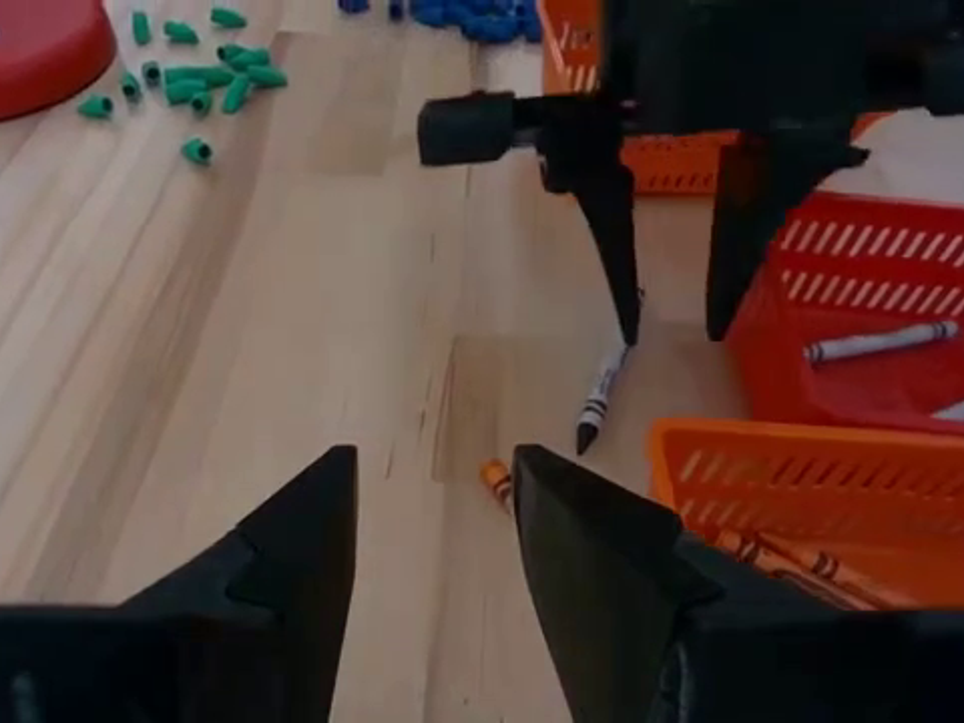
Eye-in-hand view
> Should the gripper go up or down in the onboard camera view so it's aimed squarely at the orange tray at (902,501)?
down
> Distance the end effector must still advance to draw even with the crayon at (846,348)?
0.166m
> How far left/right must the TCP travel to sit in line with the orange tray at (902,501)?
right by 0.159m
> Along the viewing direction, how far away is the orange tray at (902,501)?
0.212m
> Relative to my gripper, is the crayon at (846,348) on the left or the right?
right
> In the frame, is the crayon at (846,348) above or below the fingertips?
above
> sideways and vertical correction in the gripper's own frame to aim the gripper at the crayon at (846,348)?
right by 0.186m and down by 0.031m
